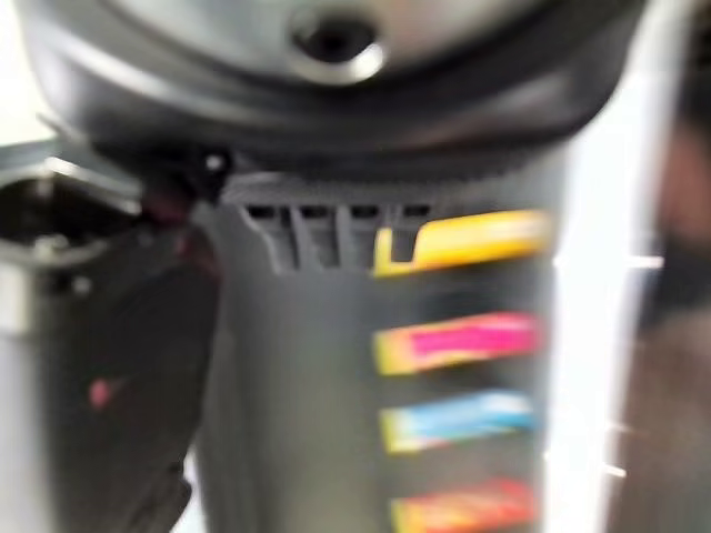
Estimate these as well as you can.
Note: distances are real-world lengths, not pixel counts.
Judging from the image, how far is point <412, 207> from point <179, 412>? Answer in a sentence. Taking depth into account, point <412, 207> and point <179, 412> are 7.4 cm apart.
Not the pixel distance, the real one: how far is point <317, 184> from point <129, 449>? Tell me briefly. Straight-line distance, point <317, 184> to point <129, 449>: 6.3 cm.
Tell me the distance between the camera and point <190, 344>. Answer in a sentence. Point <190, 344> has a depth from the camera of 7.3 cm.
